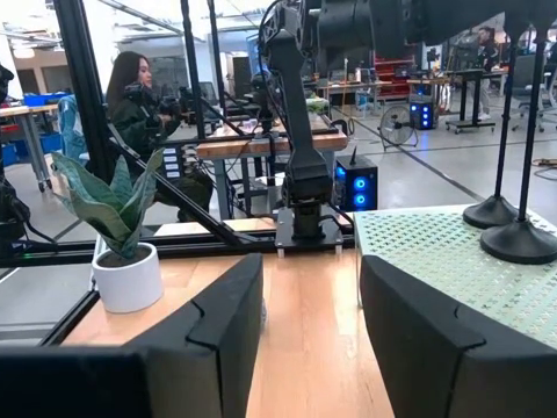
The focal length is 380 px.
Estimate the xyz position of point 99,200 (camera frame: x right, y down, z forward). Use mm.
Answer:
(-241, -12, 509)

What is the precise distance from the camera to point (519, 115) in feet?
17.75

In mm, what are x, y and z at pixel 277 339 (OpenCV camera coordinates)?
(-1, 167, 484)

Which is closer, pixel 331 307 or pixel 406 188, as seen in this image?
pixel 331 307

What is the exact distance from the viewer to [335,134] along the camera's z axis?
6.512 ft

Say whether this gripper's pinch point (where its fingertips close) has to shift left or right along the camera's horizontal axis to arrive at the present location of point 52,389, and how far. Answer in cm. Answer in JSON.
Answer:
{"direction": "left", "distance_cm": 3.2}

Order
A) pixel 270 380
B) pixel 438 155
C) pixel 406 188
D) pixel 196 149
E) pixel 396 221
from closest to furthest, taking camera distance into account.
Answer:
pixel 270 380
pixel 396 221
pixel 196 149
pixel 406 188
pixel 438 155

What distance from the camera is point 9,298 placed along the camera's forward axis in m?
2.28

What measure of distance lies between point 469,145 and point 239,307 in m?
5.46

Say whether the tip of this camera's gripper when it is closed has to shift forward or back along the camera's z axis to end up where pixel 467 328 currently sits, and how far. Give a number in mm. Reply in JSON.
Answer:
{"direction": "back", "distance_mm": 45}

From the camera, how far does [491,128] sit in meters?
5.51

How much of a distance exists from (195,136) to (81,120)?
67.24 inches

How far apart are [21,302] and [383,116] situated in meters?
4.78

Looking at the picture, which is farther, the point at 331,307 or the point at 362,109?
the point at 362,109

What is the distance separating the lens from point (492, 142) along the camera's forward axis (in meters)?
4.95

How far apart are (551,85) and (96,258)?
20.412ft

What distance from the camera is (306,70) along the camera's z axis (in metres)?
0.71

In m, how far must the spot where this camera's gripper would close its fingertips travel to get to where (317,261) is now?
0.57

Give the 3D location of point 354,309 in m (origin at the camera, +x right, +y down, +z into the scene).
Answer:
(0.107, 0.141, 0.531)

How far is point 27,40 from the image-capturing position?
468.5 centimetres

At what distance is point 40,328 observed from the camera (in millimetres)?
1984

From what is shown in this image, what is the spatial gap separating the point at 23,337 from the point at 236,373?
7.663 feet

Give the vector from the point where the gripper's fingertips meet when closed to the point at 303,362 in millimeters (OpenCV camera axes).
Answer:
(18, 161, 331)

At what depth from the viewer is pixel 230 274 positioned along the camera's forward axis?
0.297 ft

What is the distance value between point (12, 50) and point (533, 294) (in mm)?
5938

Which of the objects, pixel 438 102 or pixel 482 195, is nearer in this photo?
pixel 482 195

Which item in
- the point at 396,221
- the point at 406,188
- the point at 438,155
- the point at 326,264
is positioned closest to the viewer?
the point at 396,221
